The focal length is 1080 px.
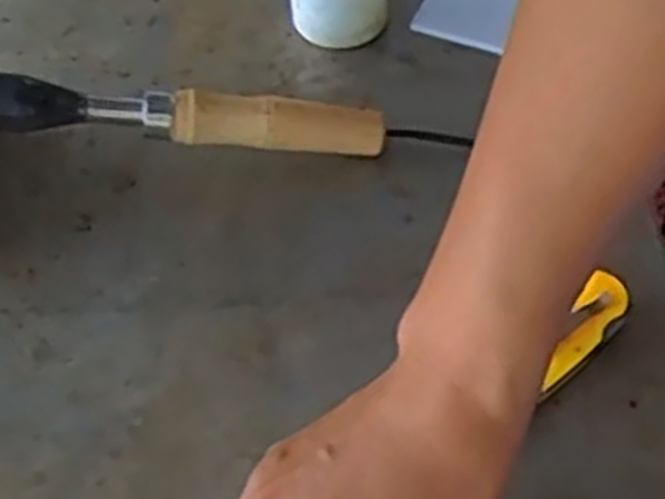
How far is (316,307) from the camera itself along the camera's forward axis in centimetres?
57.6

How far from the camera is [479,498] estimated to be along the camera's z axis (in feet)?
1.231

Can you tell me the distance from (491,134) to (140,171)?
0.972 feet

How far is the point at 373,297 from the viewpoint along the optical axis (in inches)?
22.69

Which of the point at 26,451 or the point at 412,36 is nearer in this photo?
the point at 26,451

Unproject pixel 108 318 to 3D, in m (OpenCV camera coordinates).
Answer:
(-0.119, 0.037, 0.578)

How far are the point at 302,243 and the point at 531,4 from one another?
250mm

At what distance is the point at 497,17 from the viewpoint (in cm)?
69.5

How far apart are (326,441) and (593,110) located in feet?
0.497

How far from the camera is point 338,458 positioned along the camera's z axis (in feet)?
1.253

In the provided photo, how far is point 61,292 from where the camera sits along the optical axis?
1.932 ft

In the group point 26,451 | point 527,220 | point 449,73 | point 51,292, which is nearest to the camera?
point 527,220

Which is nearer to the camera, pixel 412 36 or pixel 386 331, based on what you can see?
pixel 386 331

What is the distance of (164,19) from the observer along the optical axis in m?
0.721

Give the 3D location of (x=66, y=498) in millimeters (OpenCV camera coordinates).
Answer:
(-127, 119, 520)

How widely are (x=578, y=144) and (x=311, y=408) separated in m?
0.222

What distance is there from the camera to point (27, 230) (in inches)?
24.39

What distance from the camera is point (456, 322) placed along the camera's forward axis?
38.1 centimetres

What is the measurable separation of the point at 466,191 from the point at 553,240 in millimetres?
39

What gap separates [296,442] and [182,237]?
23.8 cm

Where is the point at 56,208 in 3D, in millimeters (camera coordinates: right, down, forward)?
(-159, -24, 628)

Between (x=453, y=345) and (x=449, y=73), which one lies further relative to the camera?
(x=449, y=73)

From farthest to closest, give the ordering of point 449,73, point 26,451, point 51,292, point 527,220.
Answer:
point 449,73
point 51,292
point 26,451
point 527,220
